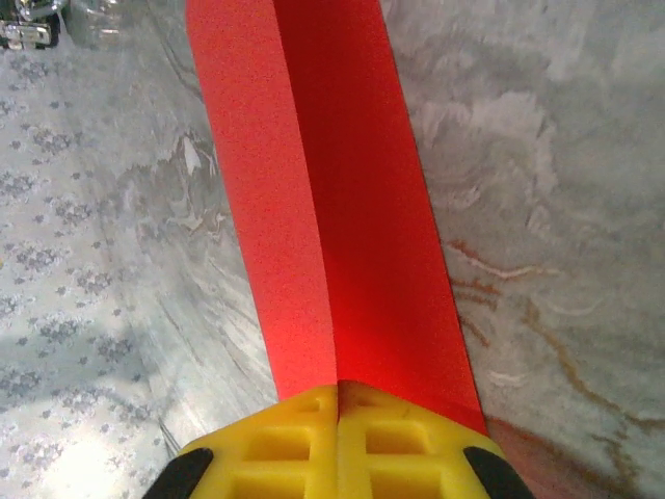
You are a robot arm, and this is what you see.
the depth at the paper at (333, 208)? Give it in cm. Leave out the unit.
9
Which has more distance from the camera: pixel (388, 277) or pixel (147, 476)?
pixel (147, 476)
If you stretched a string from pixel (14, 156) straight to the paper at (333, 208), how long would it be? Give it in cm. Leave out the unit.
72
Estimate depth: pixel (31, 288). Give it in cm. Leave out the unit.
60
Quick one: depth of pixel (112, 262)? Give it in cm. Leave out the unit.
62
